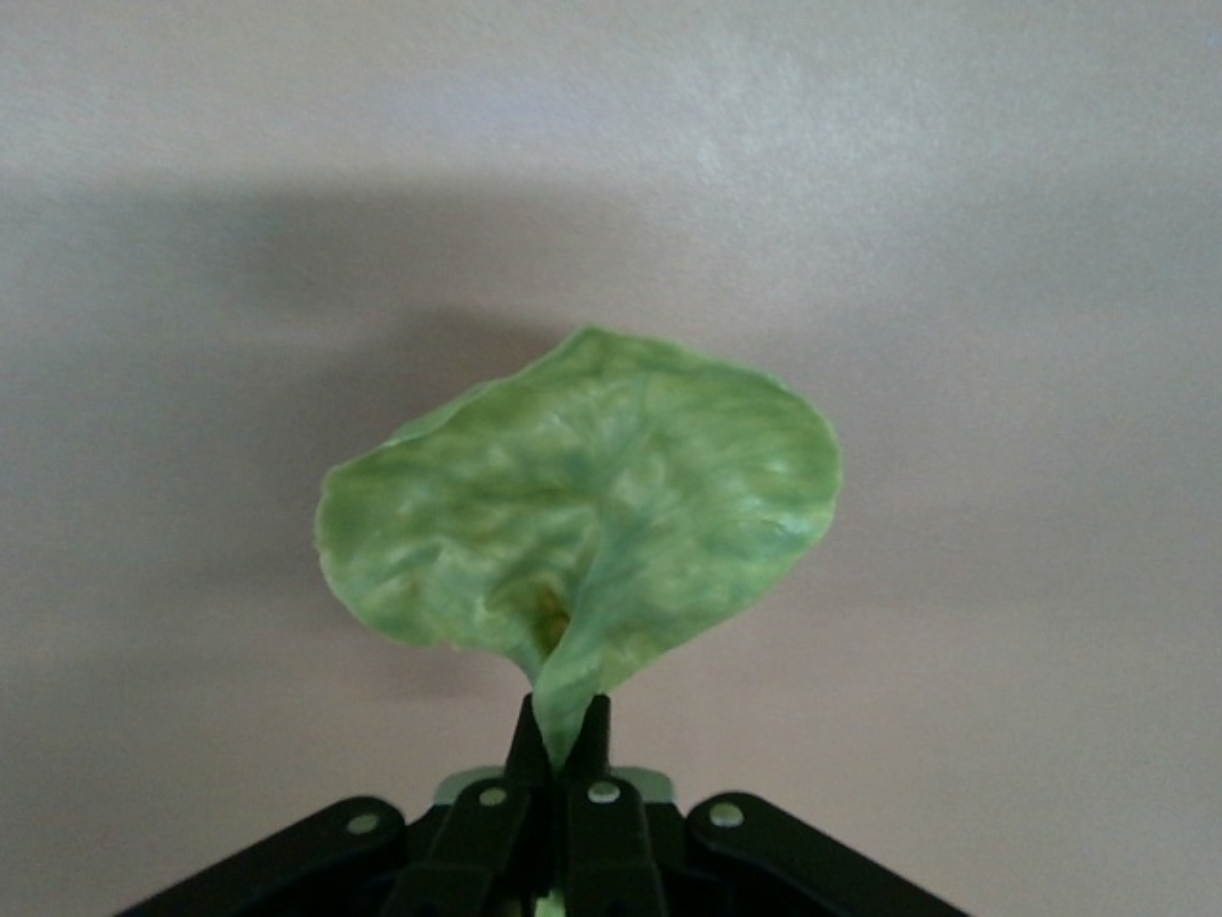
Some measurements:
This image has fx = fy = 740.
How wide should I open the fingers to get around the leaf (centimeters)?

Close to 8.7 cm.

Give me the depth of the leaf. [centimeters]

Roughly 14.8 cm from the viewpoint.

